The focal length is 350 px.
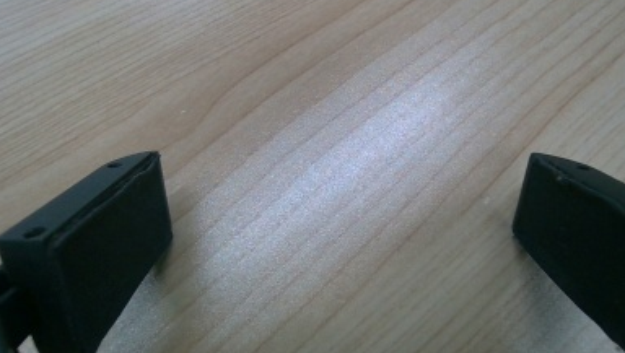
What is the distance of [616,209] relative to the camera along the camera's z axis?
0.059 meters

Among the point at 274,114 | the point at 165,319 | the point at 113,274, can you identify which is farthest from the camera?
the point at 274,114

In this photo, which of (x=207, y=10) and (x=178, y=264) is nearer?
(x=178, y=264)

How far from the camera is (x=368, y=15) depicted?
0.409 feet

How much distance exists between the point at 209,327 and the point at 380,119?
75mm

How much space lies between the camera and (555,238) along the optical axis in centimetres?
7.4

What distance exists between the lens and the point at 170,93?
0.368ft

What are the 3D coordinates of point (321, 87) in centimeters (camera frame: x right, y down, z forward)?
(0.3, -2.9, 11.3)

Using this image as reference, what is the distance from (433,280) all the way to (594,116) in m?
0.076

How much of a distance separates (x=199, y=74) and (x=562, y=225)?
108 mm

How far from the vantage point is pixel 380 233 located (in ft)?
0.313

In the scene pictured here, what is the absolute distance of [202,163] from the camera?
103 millimetres

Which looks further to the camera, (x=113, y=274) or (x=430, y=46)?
(x=430, y=46)

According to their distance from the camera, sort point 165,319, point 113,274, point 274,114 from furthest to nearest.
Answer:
point 274,114, point 165,319, point 113,274

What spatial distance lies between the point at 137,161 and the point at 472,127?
0.306 ft

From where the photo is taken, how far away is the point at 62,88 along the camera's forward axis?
0.371 feet

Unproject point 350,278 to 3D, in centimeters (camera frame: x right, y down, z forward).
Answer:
(1.0, 2.6, 9.1)

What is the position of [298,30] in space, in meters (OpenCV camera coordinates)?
(-0.005, -0.051, 0.122)

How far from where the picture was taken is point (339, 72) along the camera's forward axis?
0.115 metres

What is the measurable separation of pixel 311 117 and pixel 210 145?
0.031 meters

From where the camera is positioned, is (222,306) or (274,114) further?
(274,114)

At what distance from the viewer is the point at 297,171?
102mm

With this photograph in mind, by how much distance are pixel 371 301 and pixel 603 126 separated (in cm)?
9.2
